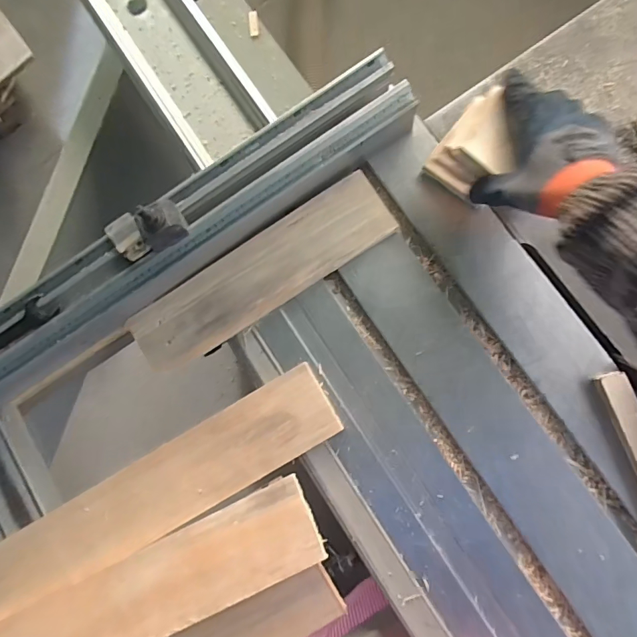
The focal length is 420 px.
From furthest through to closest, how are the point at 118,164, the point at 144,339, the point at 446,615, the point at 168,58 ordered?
the point at 118,164 > the point at 168,58 > the point at 144,339 > the point at 446,615

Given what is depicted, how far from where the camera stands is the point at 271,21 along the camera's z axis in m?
1.630

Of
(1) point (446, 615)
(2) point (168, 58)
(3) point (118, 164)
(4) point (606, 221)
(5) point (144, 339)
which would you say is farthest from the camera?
(3) point (118, 164)

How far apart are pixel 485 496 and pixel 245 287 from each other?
366 millimetres

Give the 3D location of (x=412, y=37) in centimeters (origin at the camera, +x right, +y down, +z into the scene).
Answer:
(36.0, -107.6, 160.9)

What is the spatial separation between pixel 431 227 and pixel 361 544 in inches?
14.87

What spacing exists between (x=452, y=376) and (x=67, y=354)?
46.2 centimetres

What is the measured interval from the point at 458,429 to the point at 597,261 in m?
0.230

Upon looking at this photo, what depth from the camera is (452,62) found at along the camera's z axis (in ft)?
5.505

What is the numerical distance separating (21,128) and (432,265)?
187.5 cm

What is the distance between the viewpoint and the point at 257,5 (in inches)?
62.44

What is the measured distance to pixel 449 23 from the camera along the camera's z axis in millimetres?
1609

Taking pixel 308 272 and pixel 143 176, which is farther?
pixel 143 176

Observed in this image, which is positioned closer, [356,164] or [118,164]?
[356,164]

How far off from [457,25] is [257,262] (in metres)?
1.643

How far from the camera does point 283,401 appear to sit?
49.1 cm

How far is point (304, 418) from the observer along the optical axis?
1.593ft

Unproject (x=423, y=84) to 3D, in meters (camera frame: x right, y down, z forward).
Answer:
(0.429, -0.953, 1.710)

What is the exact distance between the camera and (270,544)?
457 millimetres

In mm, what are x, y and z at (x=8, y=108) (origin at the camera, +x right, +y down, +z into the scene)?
(-1157, -785, 1566)

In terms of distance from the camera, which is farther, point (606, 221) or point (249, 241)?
point (249, 241)

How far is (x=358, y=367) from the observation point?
49.6 centimetres

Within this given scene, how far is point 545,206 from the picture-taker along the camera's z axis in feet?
1.226
